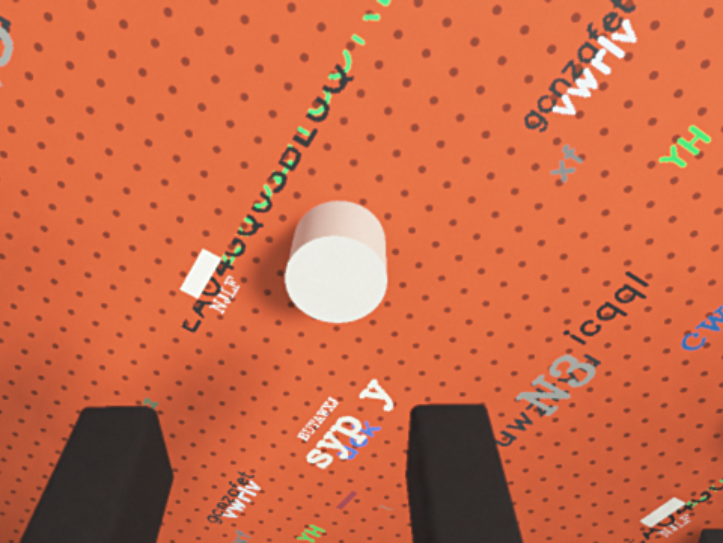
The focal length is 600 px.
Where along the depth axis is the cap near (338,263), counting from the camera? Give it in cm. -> 14.8 centimetres.
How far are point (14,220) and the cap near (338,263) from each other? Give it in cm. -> 9.5 centimetres.
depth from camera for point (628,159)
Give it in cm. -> 15.5 centimetres.
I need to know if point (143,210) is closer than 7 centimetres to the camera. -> No.
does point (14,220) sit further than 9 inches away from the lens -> No.
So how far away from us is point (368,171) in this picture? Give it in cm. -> 15.7 centimetres.
